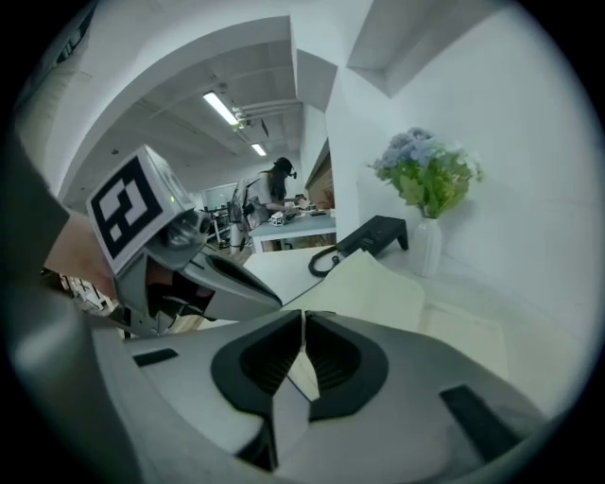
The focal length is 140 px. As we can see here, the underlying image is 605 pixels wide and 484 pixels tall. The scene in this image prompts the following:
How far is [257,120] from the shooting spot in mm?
2442

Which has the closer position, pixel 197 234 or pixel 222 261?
pixel 197 234

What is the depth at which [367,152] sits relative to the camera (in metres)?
0.430

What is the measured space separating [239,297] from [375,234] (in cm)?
37.8

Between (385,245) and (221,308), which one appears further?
(385,245)

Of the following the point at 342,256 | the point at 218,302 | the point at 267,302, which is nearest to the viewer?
the point at 218,302

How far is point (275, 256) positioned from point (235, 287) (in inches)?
14.36

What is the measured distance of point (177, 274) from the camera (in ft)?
0.273

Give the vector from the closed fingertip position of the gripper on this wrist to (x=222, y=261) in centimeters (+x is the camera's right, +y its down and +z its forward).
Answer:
(-8.1, -3.1, 3.6)

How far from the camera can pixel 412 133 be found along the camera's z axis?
202 mm

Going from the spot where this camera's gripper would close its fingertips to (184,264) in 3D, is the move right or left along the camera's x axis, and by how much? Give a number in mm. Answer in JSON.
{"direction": "left", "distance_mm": 80}

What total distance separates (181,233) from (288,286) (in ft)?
0.800

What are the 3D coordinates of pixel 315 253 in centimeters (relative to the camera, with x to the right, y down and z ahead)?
(3.8, 4.1, 46.0)

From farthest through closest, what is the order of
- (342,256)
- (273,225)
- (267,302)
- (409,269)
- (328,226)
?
(273,225) → (328,226) → (342,256) → (409,269) → (267,302)

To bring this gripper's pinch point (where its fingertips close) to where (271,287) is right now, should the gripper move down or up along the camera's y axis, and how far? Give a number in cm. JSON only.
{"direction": "down", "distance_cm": 5.1}

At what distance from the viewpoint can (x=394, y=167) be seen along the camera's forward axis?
0.212 meters

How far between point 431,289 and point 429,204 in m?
0.167

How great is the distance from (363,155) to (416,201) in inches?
11.96

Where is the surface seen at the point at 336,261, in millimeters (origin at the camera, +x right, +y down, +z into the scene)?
(86, 53, 370)

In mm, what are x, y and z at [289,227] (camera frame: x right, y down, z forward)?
(-105, -105, 1067)

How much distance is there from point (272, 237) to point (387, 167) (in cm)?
86.3

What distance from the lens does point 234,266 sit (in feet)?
0.492

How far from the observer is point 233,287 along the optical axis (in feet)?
0.359

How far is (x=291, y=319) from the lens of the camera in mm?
85

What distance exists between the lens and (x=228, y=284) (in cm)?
10.8

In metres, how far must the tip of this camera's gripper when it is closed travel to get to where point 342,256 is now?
0.324

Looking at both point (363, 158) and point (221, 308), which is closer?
point (221, 308)
